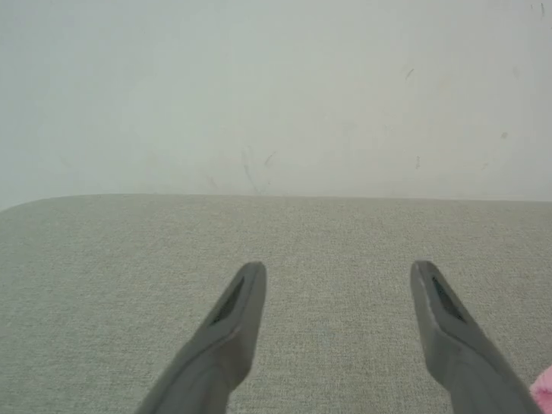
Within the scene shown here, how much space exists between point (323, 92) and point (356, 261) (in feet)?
1.01

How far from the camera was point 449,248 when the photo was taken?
12.22 inches

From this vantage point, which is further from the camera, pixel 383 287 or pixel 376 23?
pixel 376 23

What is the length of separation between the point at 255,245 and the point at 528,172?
0.46m

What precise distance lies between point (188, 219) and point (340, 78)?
0.28 metres

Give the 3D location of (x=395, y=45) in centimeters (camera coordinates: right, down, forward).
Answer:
(15.6, -21.4, 48.8)

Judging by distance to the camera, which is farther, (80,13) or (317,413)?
(80,13)

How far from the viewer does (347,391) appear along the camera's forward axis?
7.79 inches

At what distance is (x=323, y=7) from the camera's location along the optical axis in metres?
0.49

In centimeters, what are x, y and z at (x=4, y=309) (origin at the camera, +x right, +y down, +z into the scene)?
(-19.8, 7.7, 30.5)

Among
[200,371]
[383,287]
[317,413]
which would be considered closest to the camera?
[200,371]

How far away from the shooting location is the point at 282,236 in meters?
0.36

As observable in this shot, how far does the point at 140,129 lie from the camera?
0.62 m

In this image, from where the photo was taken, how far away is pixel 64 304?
0.979 feet

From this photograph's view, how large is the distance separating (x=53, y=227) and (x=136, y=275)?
15.9cm

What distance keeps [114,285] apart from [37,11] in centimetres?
43.8

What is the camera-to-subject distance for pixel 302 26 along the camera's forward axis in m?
0.50

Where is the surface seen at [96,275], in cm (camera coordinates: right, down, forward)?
(-14.4, 5.7, 33.1)

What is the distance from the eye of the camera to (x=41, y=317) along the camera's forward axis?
289mm

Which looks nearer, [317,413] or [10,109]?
[317,413]

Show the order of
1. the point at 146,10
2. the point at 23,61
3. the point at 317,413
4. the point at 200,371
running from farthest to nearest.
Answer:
the point at 23,61 > the point at 146,10 > the point at 317,413 > the point at 200,371

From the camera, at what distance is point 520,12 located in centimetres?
43.9

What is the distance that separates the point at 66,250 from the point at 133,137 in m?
0.29
